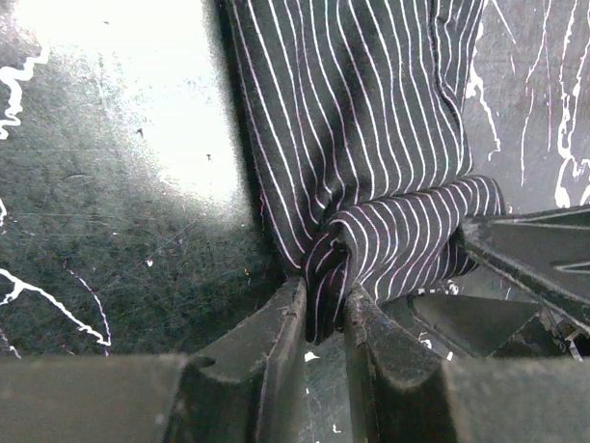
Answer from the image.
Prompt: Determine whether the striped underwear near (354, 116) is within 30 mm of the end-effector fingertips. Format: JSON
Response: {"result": false}

